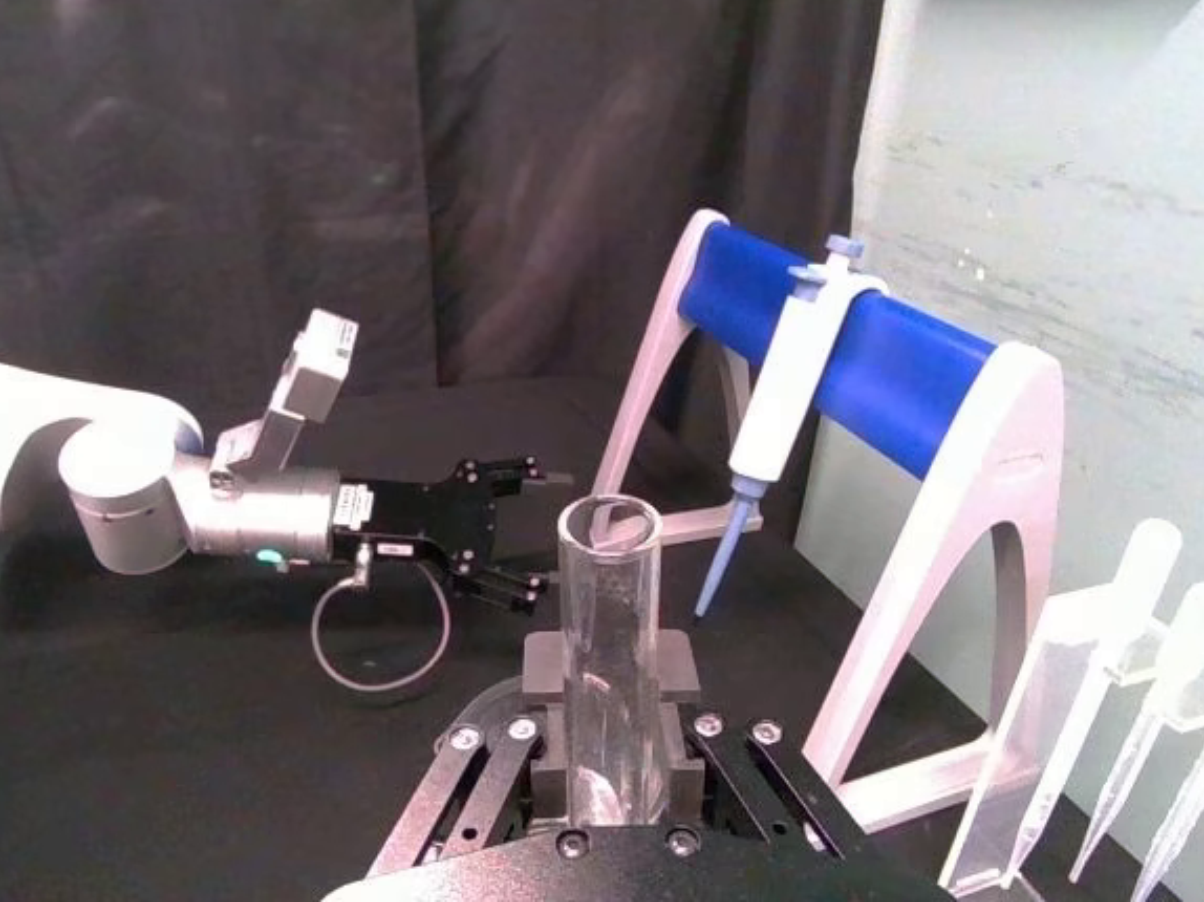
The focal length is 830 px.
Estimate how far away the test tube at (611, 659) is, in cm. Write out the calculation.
Physical size ≈ 1.5 cm
Opposite edges: (566, 661), (656, 659)
Size in the image = √((656 - 566)² + (661 - 659)²) = 90 px
Distance from the camera = focal length · physical size / size in the image = 830 · 1.5 / 90 = 13.8 cm
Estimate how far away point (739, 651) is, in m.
0.584
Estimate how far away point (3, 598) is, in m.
0.585
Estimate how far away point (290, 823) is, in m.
0.438
